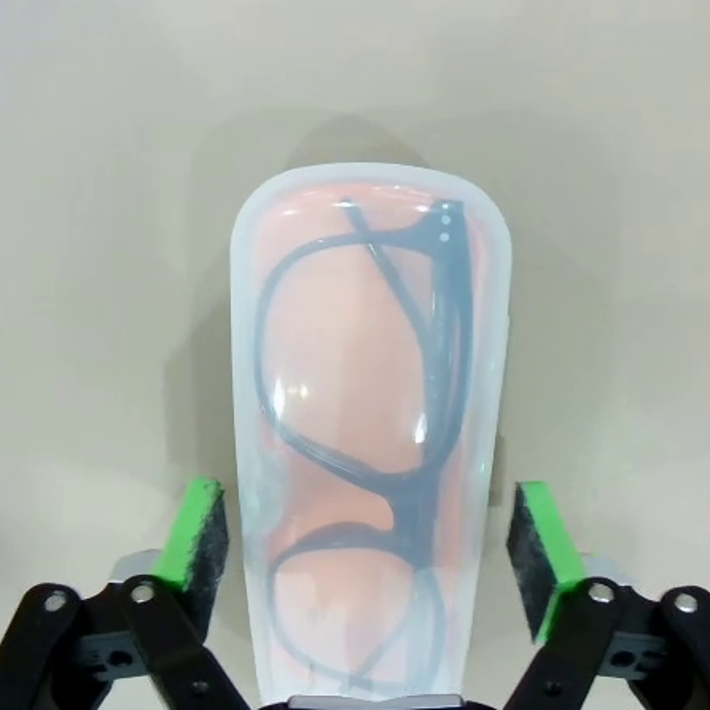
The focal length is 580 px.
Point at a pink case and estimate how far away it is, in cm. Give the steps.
Location: (363, 425)
Opposite edges: (234, 431), (495, 431)
Size in the image = 495 - 234 = 261 px
Actual size ~ 7.1 cm
Depth = focal length * actual size / size in the image = 580 * 7.1 / 261 = 15.8 cm
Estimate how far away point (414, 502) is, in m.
0.152
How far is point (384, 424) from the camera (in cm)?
14.6
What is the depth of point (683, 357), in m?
0.160
